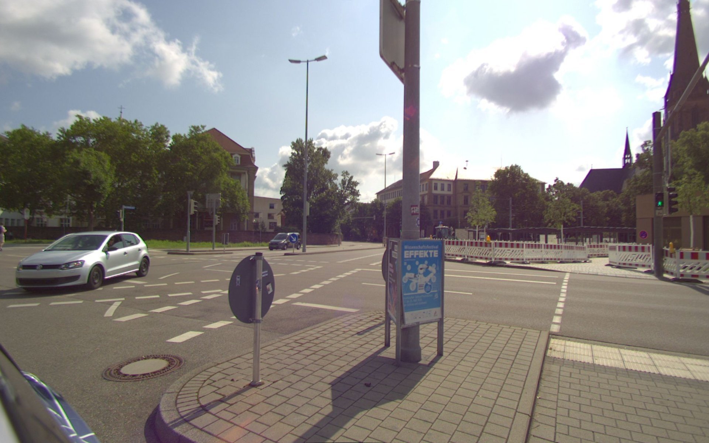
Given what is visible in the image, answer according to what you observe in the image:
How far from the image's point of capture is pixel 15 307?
7080 millimetres

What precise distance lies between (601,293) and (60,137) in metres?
65.4

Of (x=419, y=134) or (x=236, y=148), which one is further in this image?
(x=236, y=148)

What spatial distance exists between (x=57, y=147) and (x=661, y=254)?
2741 inches

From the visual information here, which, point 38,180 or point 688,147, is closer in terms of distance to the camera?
point 38,180

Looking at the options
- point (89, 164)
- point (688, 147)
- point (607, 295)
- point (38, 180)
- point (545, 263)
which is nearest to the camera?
point (607, 295)

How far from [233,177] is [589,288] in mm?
73223

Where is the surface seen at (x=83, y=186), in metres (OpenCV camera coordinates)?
(-28.03, -3.48, 38.91)

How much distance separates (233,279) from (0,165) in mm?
62921

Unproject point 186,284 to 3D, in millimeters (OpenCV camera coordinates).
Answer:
(-4457, 1718, 10093)

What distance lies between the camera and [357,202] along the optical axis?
7508 centimetres

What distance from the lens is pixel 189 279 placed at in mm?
11322

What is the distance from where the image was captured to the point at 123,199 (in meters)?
59.3

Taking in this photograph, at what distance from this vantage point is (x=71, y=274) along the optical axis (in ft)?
29.4

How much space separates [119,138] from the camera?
54.1m

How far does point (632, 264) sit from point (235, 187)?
5686cm

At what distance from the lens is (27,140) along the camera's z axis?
51950mm

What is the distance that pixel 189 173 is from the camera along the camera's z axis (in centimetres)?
5540

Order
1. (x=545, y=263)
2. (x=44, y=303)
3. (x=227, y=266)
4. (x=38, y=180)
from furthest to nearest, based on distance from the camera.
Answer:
1. (x=38, y=180)
2. (x=545, y=263)
3. (x=227, y=266)
4. (x=44, y=303)

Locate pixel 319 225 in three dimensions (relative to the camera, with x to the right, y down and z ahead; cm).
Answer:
(-587, 96, 7406)

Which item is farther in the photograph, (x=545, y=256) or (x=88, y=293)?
(x=545, y=256)

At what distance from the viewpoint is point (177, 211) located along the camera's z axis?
65817mm

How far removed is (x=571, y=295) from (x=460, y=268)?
7.55m
